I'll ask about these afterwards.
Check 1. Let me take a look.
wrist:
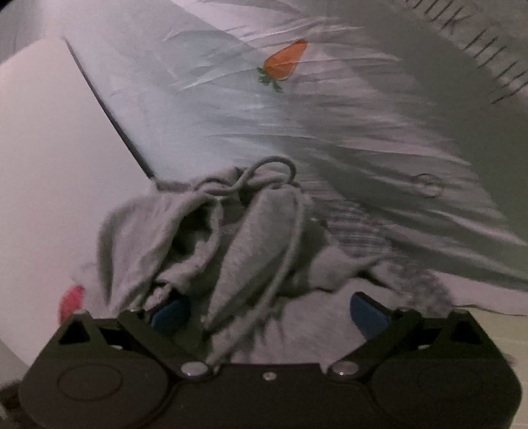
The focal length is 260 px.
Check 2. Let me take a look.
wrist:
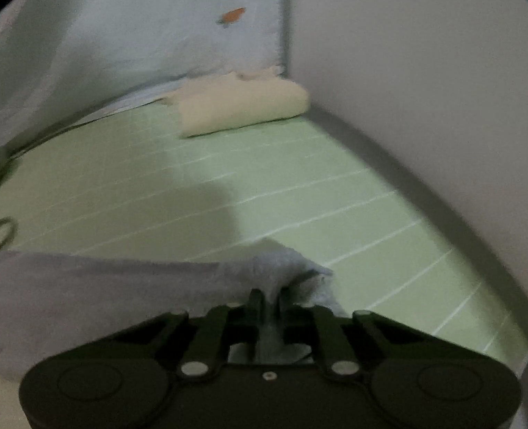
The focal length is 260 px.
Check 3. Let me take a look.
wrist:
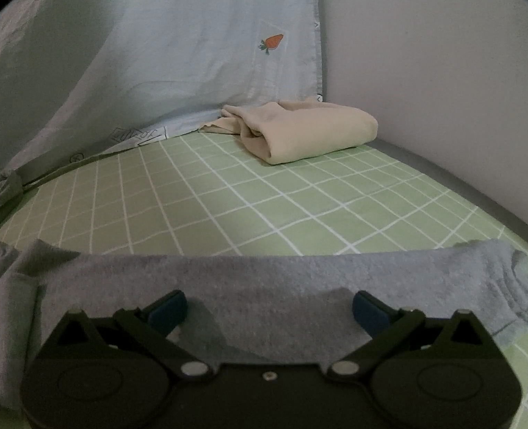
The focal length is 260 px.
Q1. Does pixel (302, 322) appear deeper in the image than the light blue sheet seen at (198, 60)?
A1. No.

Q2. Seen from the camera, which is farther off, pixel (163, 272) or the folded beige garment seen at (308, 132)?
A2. The folded beige garment seen at (308, 132).

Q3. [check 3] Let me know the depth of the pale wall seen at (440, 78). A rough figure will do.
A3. About 28 cm.

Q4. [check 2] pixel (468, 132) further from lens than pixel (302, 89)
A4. No.

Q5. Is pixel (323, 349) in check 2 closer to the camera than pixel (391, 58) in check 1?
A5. Yes.

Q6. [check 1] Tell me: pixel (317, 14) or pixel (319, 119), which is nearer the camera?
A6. Pixel (317, 14).

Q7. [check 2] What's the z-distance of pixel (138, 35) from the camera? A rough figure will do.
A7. About 35 cm.

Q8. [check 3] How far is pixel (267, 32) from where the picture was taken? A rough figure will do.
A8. About 40 cm.

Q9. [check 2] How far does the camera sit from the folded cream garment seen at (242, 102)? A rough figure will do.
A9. About 33 cm.

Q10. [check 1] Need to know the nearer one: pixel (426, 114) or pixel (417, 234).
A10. Pixel (426, 114).

